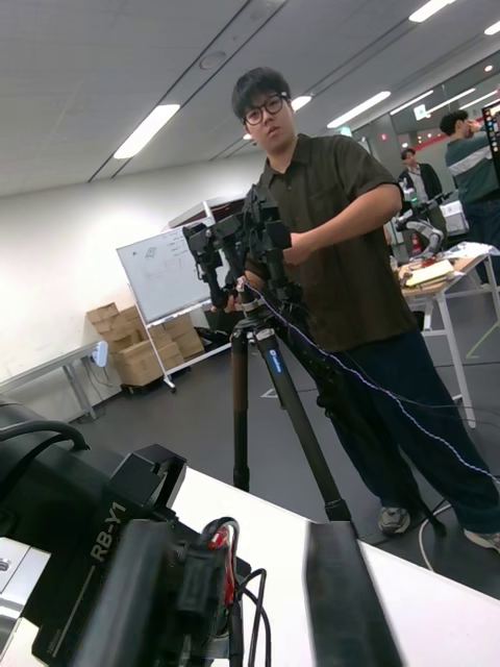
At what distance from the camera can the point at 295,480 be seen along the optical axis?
2.275m

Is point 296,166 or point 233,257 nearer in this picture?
point 233,257

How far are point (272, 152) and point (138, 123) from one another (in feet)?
12.075

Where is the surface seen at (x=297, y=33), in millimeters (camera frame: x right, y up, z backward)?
(487, 2756, -3706)

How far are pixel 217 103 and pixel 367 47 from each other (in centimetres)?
171.6

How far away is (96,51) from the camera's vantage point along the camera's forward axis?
117.69 inches

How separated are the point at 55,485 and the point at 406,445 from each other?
1.418 meters

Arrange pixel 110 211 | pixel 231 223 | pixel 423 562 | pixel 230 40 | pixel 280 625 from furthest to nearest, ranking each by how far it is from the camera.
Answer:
pixel 110 211, pixel 230 40, pixel 423 562, pixel 231 223, pixel 280 625

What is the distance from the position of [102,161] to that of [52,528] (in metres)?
5.620

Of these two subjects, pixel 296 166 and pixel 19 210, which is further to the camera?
pixel 19 210

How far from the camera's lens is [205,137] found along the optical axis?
5.452m

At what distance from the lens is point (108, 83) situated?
136.43 inches

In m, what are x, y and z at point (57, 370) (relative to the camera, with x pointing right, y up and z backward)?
(-2.289, -0.439, -5.010)

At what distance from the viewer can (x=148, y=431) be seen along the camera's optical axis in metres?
3.872

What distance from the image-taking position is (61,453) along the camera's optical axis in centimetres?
22.2

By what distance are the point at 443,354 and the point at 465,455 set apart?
1.772 m

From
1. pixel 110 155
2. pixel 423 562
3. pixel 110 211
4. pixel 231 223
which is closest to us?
pixel 231 223

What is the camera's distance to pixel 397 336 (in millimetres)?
1297

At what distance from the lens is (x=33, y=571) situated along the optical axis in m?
0.155

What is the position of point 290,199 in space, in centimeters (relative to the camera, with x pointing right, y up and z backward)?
(15.3, 45.1, -136.5)

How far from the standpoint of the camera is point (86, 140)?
4355 millimetres

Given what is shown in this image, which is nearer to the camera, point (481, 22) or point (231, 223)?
point (231, 223)

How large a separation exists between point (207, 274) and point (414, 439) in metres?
0.892
